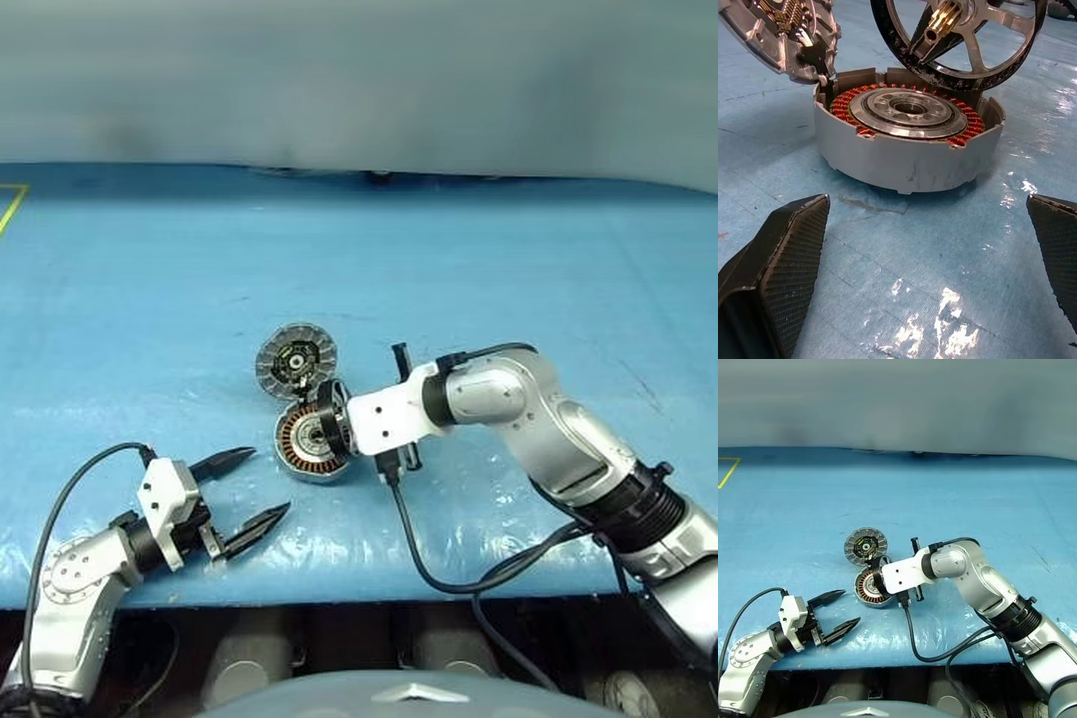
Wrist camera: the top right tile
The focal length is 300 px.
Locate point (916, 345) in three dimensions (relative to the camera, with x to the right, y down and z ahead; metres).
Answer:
(0.005, 0.049, 0.085)

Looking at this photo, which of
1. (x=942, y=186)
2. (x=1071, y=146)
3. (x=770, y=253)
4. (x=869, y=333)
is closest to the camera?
(x=770, y=253)

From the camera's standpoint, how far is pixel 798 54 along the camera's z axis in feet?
0.454

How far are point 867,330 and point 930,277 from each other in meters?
0.028

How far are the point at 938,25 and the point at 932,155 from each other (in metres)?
0.082

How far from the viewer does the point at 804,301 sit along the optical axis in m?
0.084

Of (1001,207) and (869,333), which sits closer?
(869,333)

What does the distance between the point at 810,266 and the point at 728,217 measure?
0.048 m

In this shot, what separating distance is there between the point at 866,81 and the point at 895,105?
3.6 cm

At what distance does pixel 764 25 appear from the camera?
0.125 metres

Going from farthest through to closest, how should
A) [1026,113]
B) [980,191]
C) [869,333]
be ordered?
[1026,113], [980,191], [869,333]

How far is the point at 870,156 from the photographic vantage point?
11.5cm

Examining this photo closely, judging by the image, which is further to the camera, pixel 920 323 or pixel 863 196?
pixel 863 196

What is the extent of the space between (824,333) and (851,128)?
7.0 centimetres

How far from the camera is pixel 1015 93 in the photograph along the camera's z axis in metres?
0.268

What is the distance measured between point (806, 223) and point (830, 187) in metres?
0.051

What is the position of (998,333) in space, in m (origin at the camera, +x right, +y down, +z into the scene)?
(0.032, 0.048, 0.090)

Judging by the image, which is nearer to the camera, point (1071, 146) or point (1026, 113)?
point (1071, 146)

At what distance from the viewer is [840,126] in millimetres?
116

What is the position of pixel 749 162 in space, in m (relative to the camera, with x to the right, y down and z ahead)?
(-0.071, -0.008, 0.143)

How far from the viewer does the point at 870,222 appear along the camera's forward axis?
12.1 centimetres

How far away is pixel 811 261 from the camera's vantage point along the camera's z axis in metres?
0.089

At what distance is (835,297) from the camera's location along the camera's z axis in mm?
94
